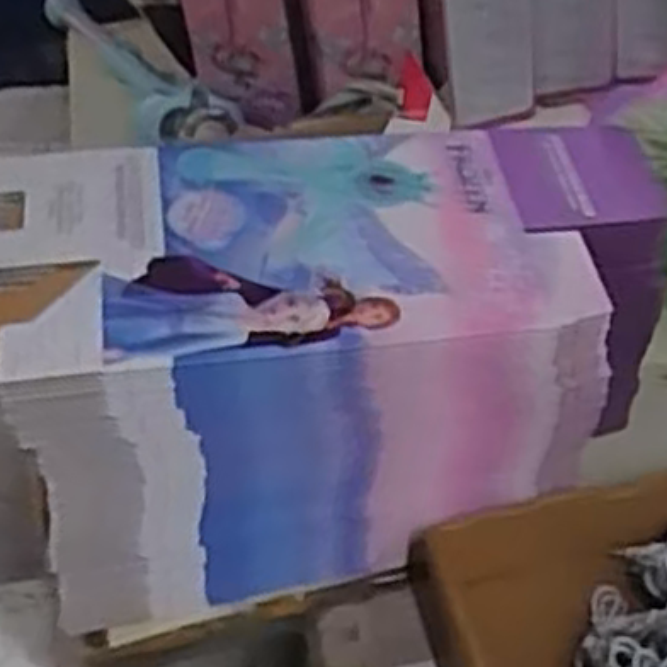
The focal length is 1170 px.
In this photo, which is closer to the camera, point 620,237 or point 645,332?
point 620,237

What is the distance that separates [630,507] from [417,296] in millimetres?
218

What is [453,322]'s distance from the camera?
66.0cm

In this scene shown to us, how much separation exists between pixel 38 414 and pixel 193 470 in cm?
9.9

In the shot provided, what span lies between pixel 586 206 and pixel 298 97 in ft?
2.230

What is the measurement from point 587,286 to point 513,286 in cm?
4.9

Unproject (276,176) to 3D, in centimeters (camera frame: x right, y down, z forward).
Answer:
(-3.5, -10.0, 75.3)

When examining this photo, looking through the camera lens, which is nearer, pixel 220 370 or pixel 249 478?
pixel 220 370

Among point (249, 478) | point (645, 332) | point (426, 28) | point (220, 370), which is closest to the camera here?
point (220, 370)

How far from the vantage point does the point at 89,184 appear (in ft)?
2.431

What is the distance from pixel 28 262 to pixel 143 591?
22.1 cm

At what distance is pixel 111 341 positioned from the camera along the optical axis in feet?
2.144

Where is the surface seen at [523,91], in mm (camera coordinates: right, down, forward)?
(224, -288, 1366)

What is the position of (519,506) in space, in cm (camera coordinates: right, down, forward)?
(12.2, 11.3, 76.3)

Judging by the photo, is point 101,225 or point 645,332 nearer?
point 101,225

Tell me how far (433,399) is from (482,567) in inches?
5.65

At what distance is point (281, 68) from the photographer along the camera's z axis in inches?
53.26

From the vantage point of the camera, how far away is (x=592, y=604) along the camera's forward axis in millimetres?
751

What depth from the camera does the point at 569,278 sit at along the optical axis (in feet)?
2.307

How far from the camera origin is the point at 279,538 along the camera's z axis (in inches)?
29.92

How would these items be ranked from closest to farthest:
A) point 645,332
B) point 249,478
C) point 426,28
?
point 249,478, point 645,332, point 426,28

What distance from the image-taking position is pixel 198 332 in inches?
25.79

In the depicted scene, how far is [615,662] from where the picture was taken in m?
0.677
